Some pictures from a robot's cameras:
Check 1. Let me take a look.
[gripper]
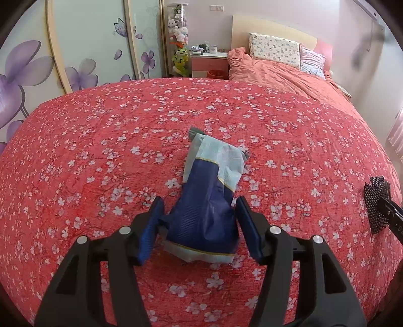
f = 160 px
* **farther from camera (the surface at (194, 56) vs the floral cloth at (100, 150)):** the surface at (194, 56)
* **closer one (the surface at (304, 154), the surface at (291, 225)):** the surface at (291, 225)
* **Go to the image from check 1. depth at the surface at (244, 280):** 8.7 cm
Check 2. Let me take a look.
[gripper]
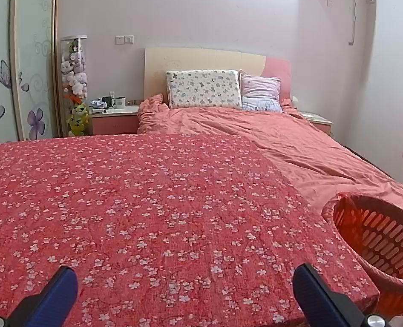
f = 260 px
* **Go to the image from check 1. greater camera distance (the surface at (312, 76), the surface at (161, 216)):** the surface at (312, 76)
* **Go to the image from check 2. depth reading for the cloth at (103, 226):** 31.0 cm
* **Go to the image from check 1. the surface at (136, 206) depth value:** 12.3 cm
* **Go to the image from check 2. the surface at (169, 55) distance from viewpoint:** 216.8 cm
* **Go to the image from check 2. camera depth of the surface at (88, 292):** 21.0 cm
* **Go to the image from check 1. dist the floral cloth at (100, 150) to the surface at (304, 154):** 25.5 cm
